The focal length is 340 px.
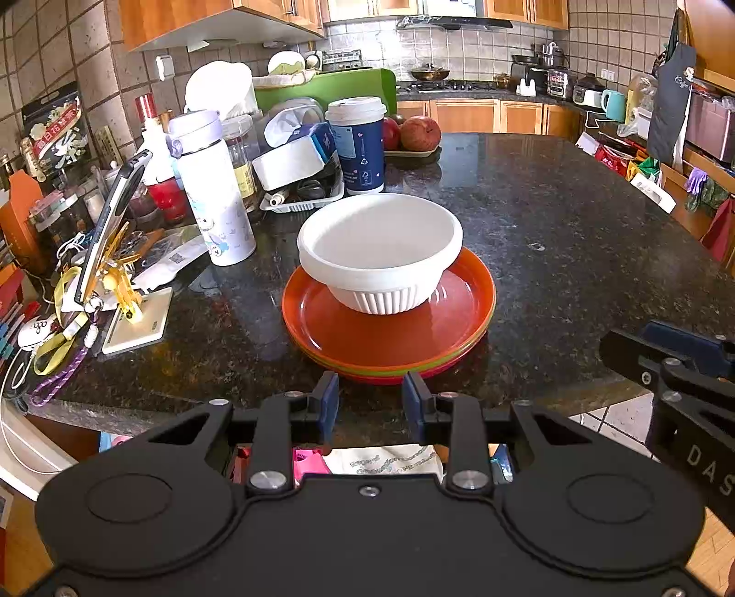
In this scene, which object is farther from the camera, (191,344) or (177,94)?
(177,94)

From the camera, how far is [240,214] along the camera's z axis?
41.6cm

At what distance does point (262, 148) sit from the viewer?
501 millimetres

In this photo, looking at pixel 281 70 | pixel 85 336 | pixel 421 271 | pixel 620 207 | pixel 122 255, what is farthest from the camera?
pixel 281 70

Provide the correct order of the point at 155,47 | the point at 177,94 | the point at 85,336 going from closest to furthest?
the point at 85,336
the point at 155,47
the point at 177,94

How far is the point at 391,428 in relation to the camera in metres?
0.253

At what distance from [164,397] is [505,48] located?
3780 mm

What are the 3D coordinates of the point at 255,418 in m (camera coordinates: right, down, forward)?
(-0.034, 0.035, 0.092)

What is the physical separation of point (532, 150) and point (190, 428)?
860 millimetres

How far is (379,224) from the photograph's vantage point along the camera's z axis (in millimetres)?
328

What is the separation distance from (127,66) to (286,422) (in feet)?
3.624

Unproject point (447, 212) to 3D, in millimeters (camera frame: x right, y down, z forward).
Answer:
(67, -77, 293)

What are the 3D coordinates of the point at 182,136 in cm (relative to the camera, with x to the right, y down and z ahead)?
(-21.6, -18.6, 31.6)

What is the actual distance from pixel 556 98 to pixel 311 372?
10.604 ft

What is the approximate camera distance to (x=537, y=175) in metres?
0.585

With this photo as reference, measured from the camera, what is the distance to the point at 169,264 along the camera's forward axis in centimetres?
42.1

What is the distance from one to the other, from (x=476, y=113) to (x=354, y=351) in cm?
291.5

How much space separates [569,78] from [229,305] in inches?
129.57

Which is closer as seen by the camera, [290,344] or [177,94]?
[290,344]

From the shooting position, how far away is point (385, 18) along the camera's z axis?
7.514 feet

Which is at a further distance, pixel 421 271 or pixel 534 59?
pixel 534 59

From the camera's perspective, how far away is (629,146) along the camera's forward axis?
1.623 metres

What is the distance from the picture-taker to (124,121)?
0.676 meters
